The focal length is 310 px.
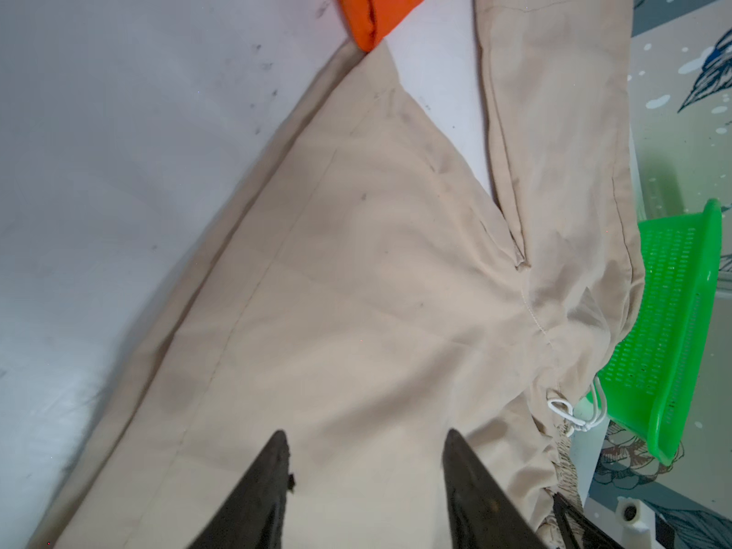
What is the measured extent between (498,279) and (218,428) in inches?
9.59

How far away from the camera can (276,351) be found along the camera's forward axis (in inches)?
6.51

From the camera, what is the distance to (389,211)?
0.653 ft

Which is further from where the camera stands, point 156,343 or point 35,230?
point 156,343

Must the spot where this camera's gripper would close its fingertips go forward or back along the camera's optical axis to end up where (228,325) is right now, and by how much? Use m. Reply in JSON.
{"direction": "forward", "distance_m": 0.054}

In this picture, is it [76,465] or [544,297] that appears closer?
[76,465]

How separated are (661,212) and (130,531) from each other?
0.902 meters

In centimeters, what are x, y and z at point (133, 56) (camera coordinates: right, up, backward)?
(-8.9, 7.8, -11.6)

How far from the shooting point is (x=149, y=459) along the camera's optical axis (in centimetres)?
13.8

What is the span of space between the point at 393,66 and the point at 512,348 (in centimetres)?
26.1

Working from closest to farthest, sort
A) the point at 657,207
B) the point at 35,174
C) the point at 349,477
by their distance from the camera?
the point at 35,174 → the point at 349,477 → the point at 657,207

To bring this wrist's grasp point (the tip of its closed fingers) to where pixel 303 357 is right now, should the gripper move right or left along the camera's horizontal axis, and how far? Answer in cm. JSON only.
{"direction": "left", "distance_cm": 3.4}

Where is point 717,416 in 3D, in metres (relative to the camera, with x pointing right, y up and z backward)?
(0.679, -0.255, -0.603)

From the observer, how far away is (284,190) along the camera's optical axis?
0.158m

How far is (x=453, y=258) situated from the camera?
0.806ft

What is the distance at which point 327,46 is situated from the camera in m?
0.161

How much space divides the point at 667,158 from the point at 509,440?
1.867 feet

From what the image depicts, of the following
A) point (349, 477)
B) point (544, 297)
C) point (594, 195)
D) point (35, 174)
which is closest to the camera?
point (35, 174)

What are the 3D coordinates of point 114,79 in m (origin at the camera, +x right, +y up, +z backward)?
(-0.094, 0.068, -0.113)

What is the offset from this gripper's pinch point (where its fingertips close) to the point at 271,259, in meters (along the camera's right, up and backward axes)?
(-0.047, 0.056, -0.063)

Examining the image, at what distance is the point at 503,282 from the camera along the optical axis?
28.6 centimetres

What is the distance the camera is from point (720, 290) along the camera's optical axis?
0.682 m

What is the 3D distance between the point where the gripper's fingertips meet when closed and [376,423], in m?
0.129

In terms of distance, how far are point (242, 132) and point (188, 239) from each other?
2.05 inches

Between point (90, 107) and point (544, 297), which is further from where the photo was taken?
point (544, 297)

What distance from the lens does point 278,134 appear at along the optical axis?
0.502 ft

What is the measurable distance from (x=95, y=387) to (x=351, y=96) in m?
0.176
